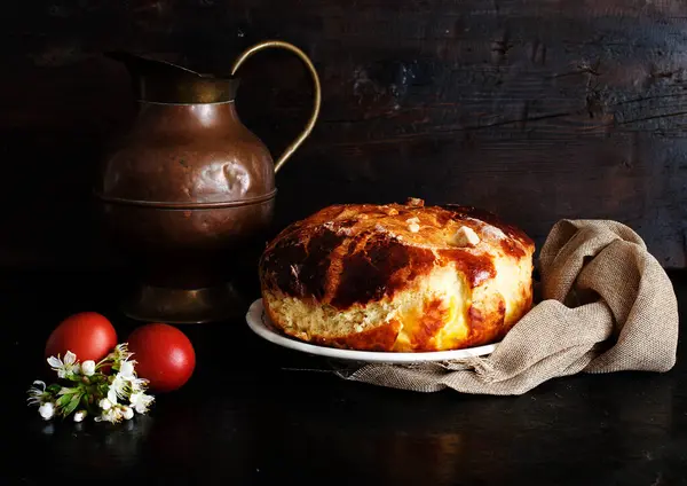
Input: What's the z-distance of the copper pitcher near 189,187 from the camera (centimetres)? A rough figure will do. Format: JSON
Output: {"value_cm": 130}
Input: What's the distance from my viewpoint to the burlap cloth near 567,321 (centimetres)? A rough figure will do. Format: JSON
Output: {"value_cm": 121}
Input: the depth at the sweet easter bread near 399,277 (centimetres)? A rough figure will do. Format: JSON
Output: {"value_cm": 117}
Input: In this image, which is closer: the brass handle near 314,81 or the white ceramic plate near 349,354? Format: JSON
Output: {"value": "white ceramic plate"}
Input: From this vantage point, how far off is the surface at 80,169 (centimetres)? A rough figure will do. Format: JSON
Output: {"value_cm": 151}
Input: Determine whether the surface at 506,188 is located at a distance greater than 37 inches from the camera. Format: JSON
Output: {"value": true}
